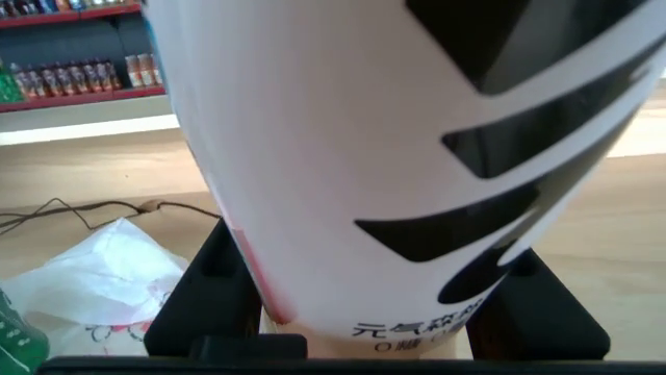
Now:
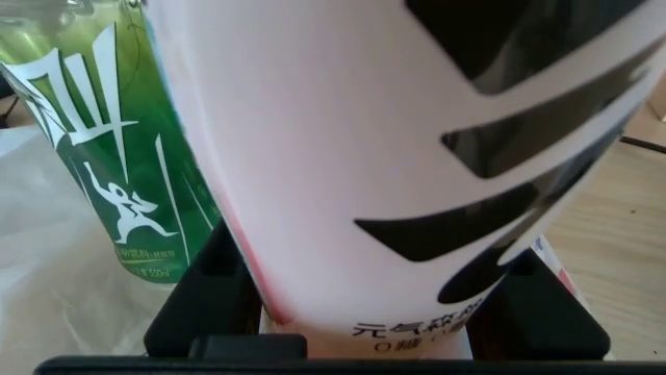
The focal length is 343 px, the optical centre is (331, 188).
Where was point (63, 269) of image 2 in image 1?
out of view
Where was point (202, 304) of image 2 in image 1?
on the gripper
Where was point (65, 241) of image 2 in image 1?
out of view
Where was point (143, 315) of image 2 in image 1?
out of view
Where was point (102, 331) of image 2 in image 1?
out of view
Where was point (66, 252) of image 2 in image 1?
out of view
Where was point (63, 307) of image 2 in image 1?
out of view
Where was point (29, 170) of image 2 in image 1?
out of view
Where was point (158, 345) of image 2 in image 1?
on the gripper
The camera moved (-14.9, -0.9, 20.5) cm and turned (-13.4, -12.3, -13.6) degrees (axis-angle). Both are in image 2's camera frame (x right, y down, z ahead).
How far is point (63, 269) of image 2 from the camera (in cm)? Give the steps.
Same point in image 1: out of view, so can't triangulate
Depth by eye ≈ 16.7 cm
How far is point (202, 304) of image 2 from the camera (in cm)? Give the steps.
Same point in image 1: it moves with the camera, so can't triangulate
Depth by eye ≈ 7.3 cm
